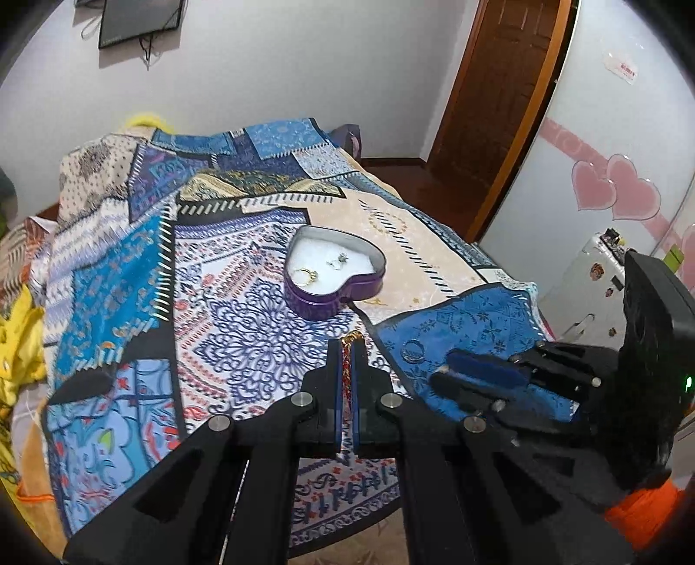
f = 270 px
Range to the bed at pixel (130, 270)? Answer in cm. Answer in JSON.
Answer: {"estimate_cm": 20.3}
How wide is the purple heart-shaped tin at pixel (335, 276), so I know how far to open the claw? Answer in cm. Answer in JSON.
Answer: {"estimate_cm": 9.6}
